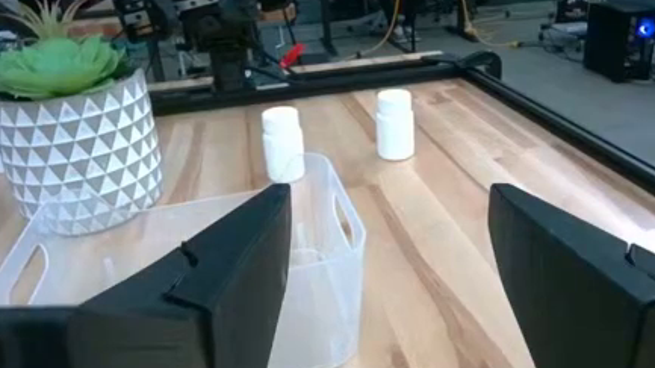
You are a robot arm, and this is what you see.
Q1. Is the bottle seen at (282, 118) to the gripper's left or to its right?
A1. left

Q2. How far does the hand need to go straight ahead to be even with the bottle seen at (282, 118) in centimeters?
A2. 37.0

Q3. left or right for the plant pot seen at (76, 141)
A3. left

Q4. Camera distance of the plant pot seen at (76, 141) in centimeters?
A4. 40.3

